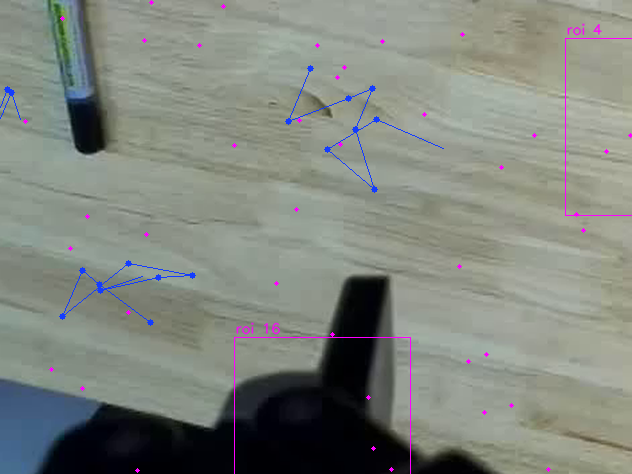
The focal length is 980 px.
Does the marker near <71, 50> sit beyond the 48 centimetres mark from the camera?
yep
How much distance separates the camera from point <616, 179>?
around 58.4 centimetres
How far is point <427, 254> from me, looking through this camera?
around 64.8 centimetres
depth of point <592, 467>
around 69.7 centimetres
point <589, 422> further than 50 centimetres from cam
yep
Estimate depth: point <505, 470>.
around 71.9 centimetres
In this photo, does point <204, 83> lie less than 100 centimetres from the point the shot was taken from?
yep
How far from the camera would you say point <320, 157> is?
around 63.4 centimetres
